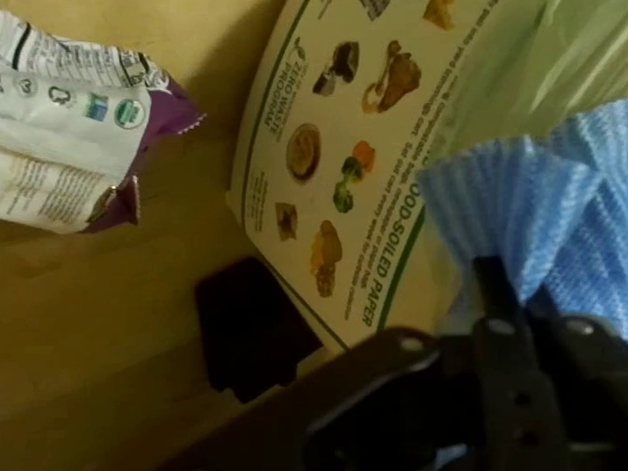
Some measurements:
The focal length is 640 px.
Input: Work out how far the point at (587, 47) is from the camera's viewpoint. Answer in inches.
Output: 7.7
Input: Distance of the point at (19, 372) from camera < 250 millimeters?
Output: nope
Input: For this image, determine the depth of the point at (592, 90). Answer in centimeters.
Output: 19.6
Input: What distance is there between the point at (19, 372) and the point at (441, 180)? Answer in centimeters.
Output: 28.6
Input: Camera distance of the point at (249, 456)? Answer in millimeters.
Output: 93
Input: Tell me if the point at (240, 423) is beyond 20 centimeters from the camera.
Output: nope
